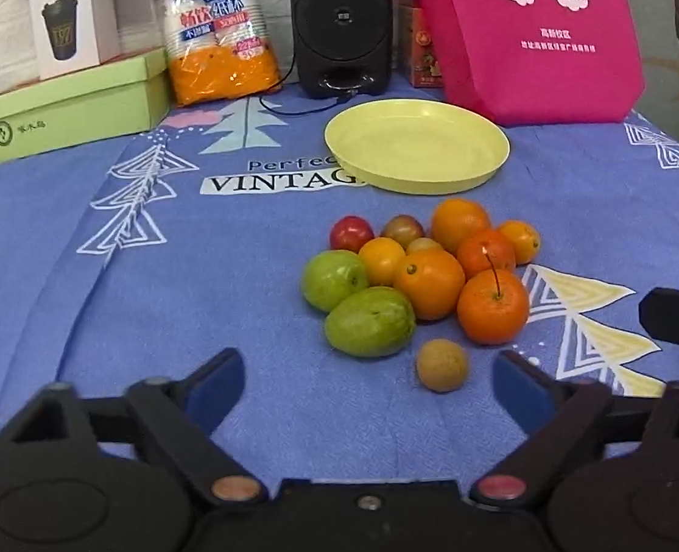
> What distance is the point at [411, 342] from the camera at (centimeters)? Answer in a sentence.
The point at [411, 342] sits about 25.1cm away.
> Looking at this photo, what's the depth of the point at [371, 49] (centimeters)? Tell me briefly.
Maybe 52.8cm.
> Estimate, in the real 3D scene, the distance from the point at [277, 120] to the point at [452, 161]. Measure in centimeters. Answer in a sentence.
I'd say 22.1cm.
> How far is the point at [293, 239] from where the picture was taken (centimeters)? Answer in a sentence.
The camera is 34.1cm from the point at [293, 239].
